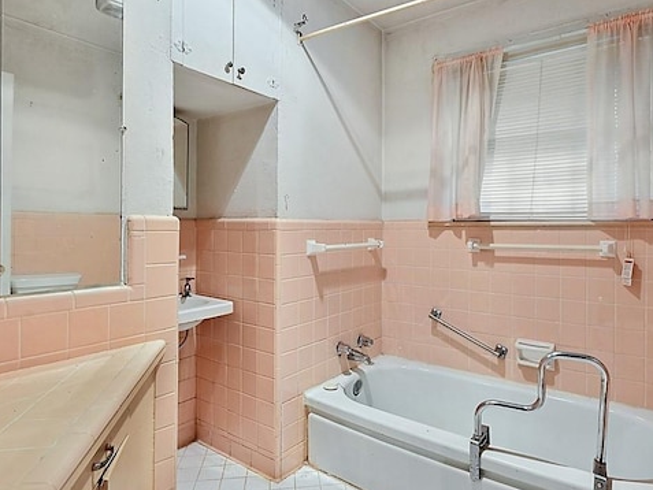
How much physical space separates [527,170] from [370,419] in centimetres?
158

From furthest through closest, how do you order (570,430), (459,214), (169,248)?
(459,214)
(570,430)
(169,248)

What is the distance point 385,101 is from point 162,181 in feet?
5.75

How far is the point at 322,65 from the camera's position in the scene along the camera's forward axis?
2344 millimetres

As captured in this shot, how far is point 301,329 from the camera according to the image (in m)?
2.21

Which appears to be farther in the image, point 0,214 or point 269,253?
point 269,253

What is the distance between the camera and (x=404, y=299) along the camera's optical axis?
2748mm

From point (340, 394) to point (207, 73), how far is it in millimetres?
1703

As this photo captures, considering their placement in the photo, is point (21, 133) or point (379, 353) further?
point (379, 353)

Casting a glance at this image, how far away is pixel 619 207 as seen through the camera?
195 centimetres

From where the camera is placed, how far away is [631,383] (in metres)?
1.99

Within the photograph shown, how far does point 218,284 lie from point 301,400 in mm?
788

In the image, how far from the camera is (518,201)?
7.55ft

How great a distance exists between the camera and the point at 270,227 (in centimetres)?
210

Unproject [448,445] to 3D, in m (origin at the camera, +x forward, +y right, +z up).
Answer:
(1.72, 0.52, -0.84)

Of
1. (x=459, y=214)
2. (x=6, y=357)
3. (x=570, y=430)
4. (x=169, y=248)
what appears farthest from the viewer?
(x=459, y=214)

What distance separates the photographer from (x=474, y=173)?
2.39m

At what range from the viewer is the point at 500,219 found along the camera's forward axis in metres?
2.37

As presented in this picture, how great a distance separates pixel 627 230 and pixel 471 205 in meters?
0.77

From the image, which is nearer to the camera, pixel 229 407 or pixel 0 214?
pixel 0 214

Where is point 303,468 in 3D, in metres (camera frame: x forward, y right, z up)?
(2.21, -0.12, -1.19)

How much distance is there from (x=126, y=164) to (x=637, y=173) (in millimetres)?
2232

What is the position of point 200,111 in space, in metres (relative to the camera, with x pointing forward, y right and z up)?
(2.34, -0.70, 0.75)
